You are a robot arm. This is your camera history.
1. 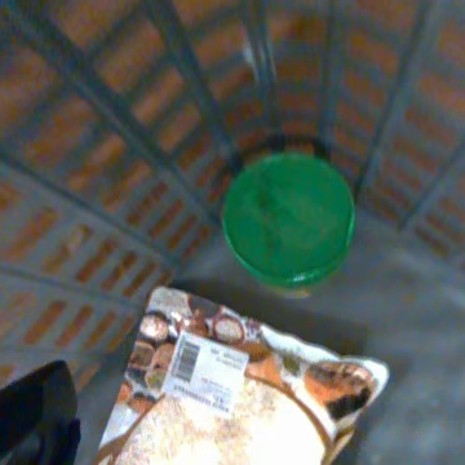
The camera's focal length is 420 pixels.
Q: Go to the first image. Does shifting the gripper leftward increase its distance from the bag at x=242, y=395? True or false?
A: false
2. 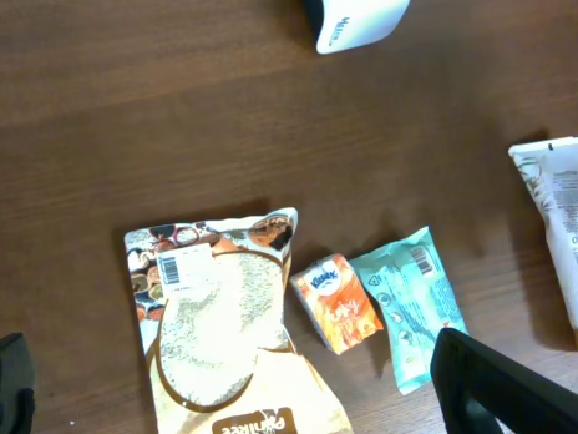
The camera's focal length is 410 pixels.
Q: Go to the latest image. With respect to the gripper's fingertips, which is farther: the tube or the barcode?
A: the tube
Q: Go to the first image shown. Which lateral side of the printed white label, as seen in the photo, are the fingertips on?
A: right
